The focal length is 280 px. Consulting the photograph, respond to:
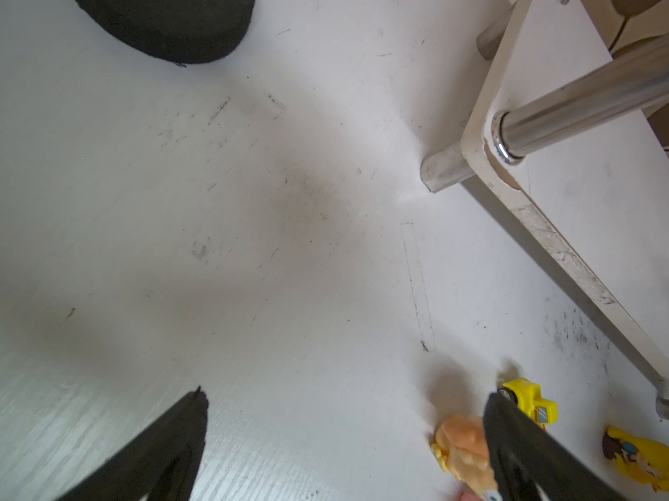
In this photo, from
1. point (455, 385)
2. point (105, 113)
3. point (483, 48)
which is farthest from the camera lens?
point (483, 48)

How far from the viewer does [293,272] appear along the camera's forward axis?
0.165m

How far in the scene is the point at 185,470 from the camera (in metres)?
0.086

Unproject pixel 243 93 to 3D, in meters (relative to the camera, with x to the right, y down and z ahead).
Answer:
(-0.052, -0.085, 0.164)

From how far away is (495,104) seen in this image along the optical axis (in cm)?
15.9

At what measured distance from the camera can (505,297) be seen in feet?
0.800

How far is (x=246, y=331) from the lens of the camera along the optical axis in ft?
0.497

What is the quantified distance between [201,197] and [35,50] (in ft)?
0.282

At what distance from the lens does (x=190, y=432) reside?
0.287ft

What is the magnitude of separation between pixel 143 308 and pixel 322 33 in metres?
0.192

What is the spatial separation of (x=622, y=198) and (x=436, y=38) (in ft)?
0.663

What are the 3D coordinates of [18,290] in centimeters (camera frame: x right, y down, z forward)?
(-12.7, 1.5, 11.7)

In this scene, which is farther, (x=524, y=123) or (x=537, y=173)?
(x=537, y=173)

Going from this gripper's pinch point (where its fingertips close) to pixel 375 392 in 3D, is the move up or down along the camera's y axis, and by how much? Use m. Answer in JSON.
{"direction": "down", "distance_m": 0.036}

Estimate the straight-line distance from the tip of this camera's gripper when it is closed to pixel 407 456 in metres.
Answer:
0.128

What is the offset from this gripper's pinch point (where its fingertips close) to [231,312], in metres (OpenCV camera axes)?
(-0.058, -0.019, 0.054)

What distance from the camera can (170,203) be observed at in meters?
0.143

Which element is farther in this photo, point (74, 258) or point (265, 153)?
point (265, 153)

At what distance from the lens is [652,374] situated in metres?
0.349

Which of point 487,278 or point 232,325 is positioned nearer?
point 232,325

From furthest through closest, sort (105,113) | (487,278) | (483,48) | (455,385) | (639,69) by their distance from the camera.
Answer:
(483,48)
(487,278)
(455,385)
(105,113)
(639,69)

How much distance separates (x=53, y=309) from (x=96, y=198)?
0.047m

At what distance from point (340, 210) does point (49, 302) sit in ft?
0.472

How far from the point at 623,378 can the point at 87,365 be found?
502 millimetres

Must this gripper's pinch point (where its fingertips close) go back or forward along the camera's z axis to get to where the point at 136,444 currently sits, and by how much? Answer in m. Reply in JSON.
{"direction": "back", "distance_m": 0.023}

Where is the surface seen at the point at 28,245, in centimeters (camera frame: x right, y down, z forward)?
(-12.6, -0.2, 12.0)

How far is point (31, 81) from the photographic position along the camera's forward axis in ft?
0.413
